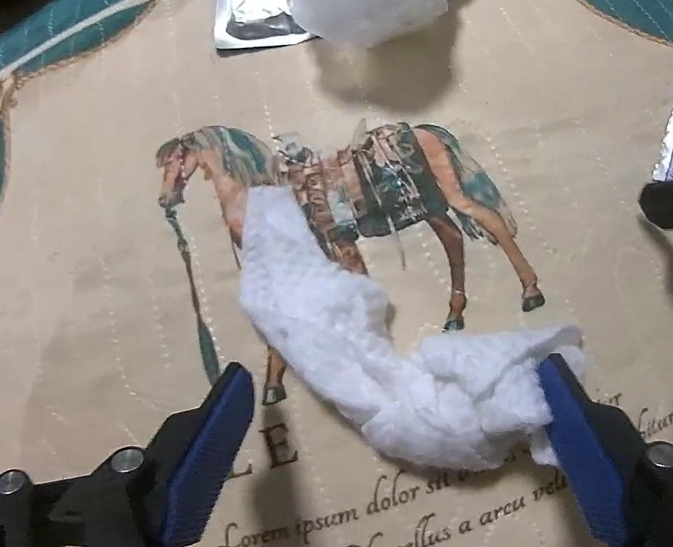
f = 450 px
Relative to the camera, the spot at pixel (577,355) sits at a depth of 0.114 m.
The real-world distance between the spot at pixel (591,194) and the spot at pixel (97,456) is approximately 0.199 m.
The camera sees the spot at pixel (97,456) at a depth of 0.134 m.
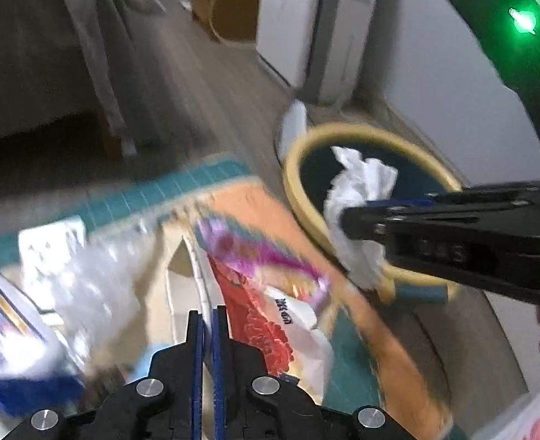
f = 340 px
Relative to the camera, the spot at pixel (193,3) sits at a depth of 1.569 m.
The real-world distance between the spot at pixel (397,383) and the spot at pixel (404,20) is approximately 1.017 m.
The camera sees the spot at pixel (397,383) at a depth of 0.247 m.
